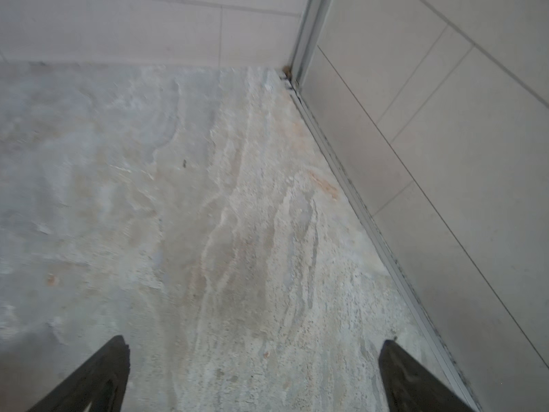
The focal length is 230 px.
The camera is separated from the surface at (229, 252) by 234 mm.
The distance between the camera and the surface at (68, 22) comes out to 292 mm.
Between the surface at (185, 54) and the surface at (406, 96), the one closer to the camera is the surface at (406, 96).
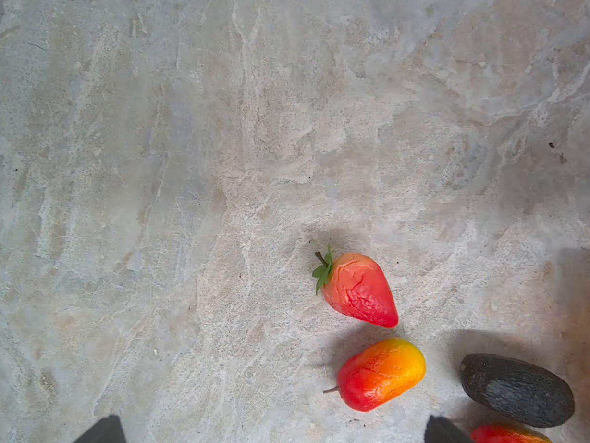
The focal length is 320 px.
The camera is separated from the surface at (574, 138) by 369 mm.
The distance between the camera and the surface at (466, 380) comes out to 291 mm.
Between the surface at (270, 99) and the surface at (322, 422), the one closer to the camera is the surface at (322, 422).
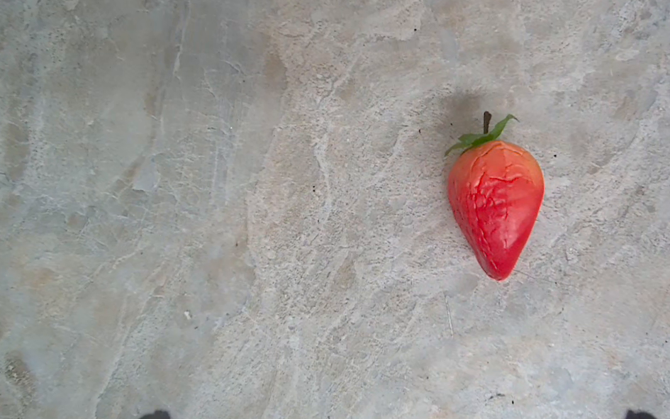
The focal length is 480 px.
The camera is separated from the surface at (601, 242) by 287 mm.
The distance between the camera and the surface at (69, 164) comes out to 296 mm.
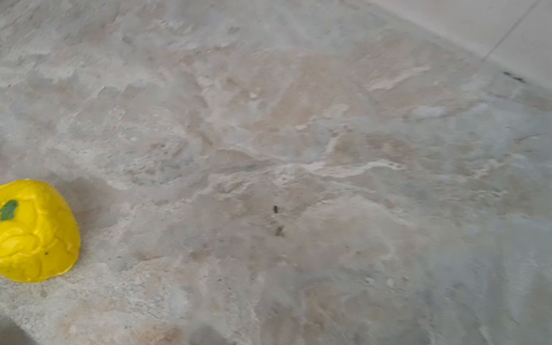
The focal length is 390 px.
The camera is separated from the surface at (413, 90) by 410 mm.
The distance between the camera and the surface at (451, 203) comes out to 366 mm.
